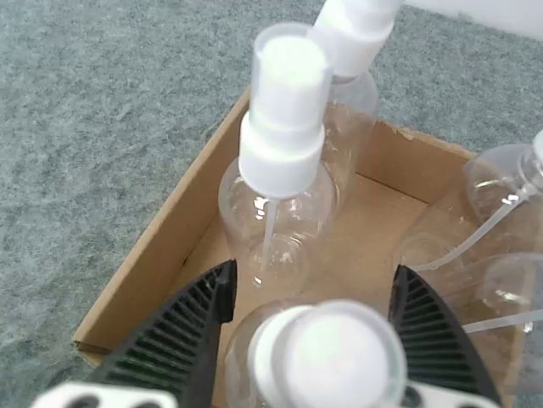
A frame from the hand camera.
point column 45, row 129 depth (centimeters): 31.2
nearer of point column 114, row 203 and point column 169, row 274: point column 169, row 274
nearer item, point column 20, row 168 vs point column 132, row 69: point column 20, row 168
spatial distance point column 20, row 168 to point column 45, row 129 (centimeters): 4.0
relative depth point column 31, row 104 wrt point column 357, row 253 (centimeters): 4.7
